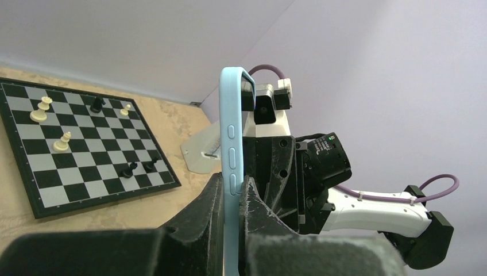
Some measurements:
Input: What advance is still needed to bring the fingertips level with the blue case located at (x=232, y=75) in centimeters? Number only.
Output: 2.7
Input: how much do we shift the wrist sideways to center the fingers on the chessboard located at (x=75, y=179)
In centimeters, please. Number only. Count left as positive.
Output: 31.3
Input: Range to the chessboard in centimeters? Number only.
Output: 45.7
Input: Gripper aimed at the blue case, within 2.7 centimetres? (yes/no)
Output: no
